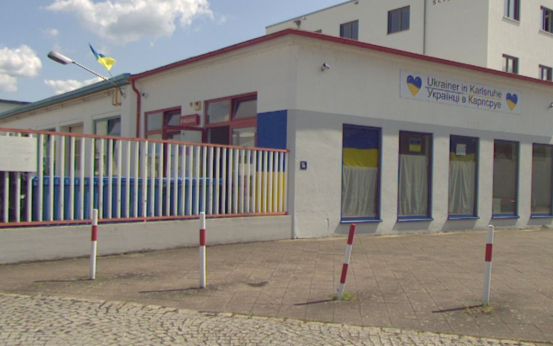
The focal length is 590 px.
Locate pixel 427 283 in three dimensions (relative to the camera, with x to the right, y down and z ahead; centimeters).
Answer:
(210, 146, 806)

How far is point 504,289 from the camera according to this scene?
25.1 ft

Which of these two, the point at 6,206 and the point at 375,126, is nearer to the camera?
the point at 6,206

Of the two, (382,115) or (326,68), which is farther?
(382,115)

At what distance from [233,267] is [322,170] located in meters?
5.33

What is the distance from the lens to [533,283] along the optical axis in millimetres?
8177

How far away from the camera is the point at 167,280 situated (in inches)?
307

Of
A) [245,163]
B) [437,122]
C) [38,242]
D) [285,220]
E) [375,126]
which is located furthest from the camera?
[437,122]

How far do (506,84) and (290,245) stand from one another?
32.2ft

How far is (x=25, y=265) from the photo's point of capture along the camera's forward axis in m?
8.59

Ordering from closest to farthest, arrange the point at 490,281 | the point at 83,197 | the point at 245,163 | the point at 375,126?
the point at 490,281
the point at 83,197
the point at 245,163
the point at 375,126

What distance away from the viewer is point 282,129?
44.6 feet

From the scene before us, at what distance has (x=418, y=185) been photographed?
1577cm

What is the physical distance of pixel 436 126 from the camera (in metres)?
16.0

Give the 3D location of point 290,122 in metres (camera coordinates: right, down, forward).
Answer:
(0.32, -1.10, 13.44)

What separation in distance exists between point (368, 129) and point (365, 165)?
2.91 feet

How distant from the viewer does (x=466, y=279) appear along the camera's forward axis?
27.7 feet

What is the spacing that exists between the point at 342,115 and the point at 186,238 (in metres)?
5.15

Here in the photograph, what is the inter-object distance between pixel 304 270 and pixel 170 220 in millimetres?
3053

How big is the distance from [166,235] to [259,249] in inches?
68.5

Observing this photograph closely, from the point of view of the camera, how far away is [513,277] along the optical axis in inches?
339

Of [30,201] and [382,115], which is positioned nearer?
[30,201]

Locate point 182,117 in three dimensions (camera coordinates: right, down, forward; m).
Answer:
(-2.72, -1.53, 17.08)
